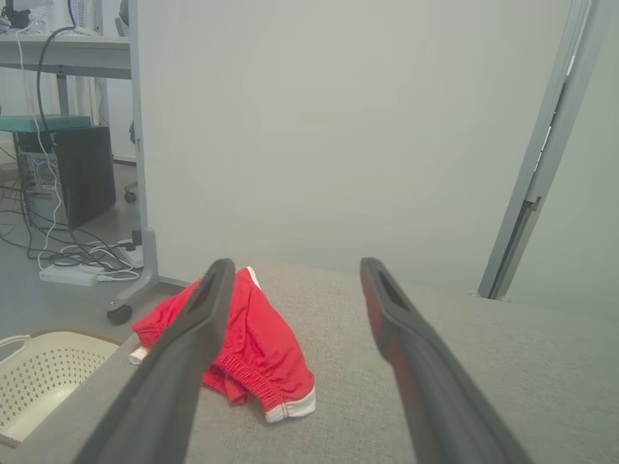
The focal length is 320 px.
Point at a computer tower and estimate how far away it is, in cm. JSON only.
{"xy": [77, 160], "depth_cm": 152.4}
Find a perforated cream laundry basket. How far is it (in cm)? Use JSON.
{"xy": [6, 397], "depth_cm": 57.5}
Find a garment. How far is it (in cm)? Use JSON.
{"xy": [258, 369], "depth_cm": 28.0}
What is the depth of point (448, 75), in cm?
67.5
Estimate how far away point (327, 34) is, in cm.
70.4
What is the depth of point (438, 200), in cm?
75.8
